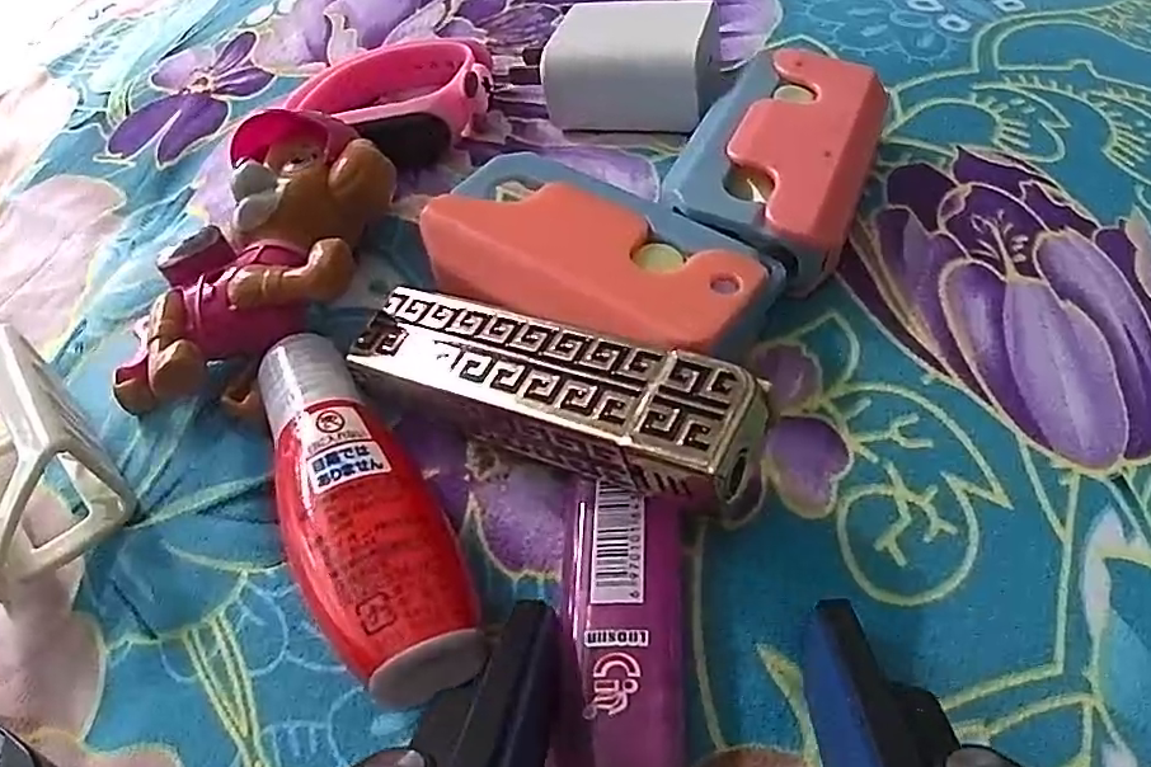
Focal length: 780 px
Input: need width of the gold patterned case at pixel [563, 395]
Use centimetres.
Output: 2.3 centimetres.
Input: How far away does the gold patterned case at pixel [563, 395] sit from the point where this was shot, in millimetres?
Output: 125 millimetres.
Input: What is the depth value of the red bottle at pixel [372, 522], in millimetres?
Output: 118 millimetres.
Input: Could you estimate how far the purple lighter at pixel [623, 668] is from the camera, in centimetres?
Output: 11.4 centimetres.
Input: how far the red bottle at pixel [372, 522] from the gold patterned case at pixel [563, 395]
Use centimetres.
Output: 3.7 centimetres.
